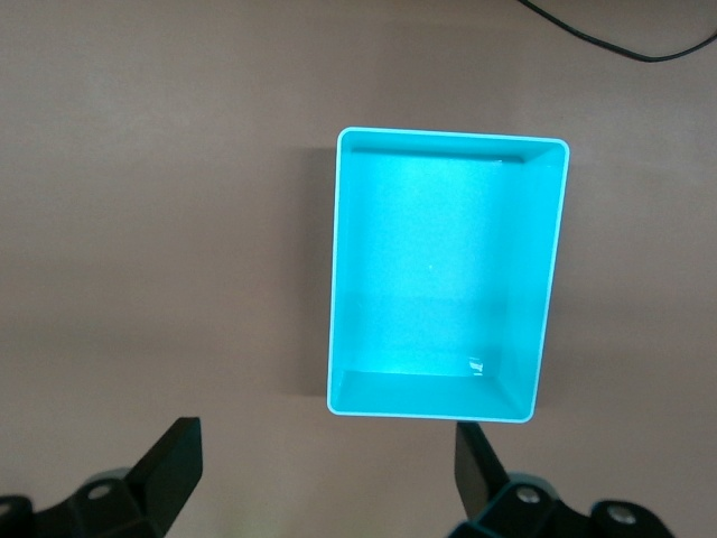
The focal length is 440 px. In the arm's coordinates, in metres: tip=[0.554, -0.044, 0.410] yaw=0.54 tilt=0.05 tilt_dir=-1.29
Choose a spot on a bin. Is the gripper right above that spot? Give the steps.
Bin: at (443, 269)
Spot straight below the gripper: (354, 264)
Offset right in the image ≈ 0.118 m
Offset up in the image ≈ -0.009 m
Image right, in the arm's axes = (cos(yaw), sin(yaw)) = (cos(0.54), sin(0.54)) = (0.858, 0.514)
Image up, in the arm's axes = (-sin(yaw), cos(yaw)) = (-0.514, 0.858)
Move = offset right * image right + offset up * image up = 0.118 * (0.858, 0.514) + (-0.009) * (-0.514, 0.858) = (0.106, 0.053) m
Goal = tip + move = (0.554, -0.044) + (0.106, 0.053) = (0.660, 0.009) m
Length of the move = sqrt(0.106^2 + 0.053^2) = 0.119 m
Lined up (within 0.02 m)? 0.119 >= 0.02, so no
